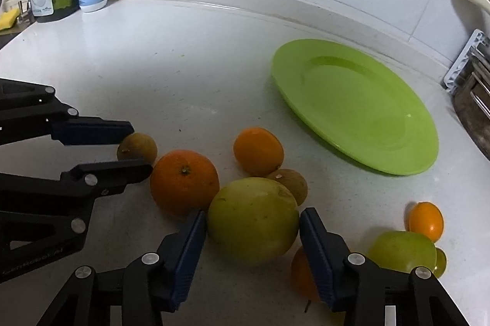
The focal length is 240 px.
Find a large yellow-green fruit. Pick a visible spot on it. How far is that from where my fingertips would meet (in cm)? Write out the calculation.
Where the fingertips would meet: at (255, 214), depth ≈ 12.9 cm
Large yellow-green fruit: at (252, 213), depth ≈ 10.3 cm
Ahead = object depth - fingertip depth = 10.3 - 12.9 = -2.6 cm
Right of the fingertips ≈ -0.2 cm
Down from the fingertips ≈ -0.8 cm
Distance = √(ahead² + right² + down²) = √((-2.6)² + (-0.2)² + (-0.8)²) = 2.7 cm
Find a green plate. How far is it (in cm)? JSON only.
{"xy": [351, 100], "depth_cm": 25.2}
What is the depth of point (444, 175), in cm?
22.0
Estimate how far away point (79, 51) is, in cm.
23.0
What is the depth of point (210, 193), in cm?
12.9
